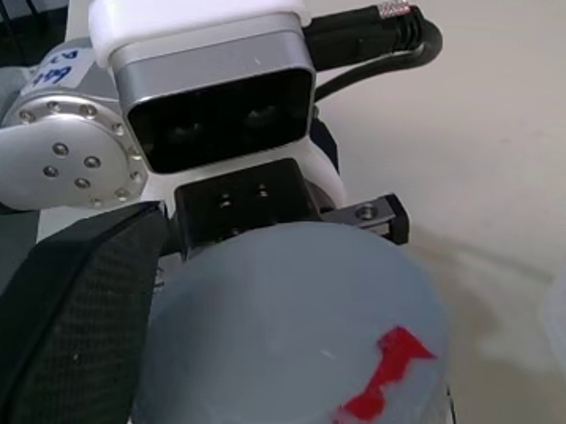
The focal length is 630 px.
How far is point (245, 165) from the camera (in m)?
0.16
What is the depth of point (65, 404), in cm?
6.5
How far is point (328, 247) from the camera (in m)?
0.10
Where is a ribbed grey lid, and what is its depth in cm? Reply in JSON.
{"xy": [269, 326], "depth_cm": 8.9}
